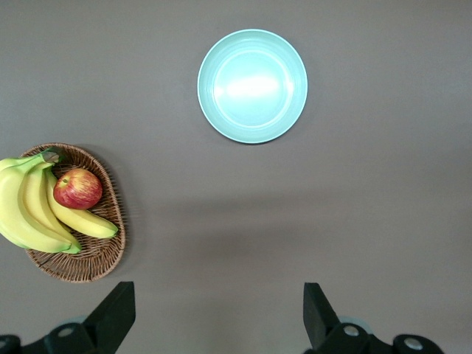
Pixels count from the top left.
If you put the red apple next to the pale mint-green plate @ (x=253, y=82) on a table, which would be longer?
the pale mint-green plate

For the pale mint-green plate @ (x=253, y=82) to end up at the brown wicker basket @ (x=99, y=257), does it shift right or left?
left

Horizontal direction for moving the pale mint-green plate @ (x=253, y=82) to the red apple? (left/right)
left

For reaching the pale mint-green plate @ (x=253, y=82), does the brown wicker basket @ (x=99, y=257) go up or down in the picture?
up

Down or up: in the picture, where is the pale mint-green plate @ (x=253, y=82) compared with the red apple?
up

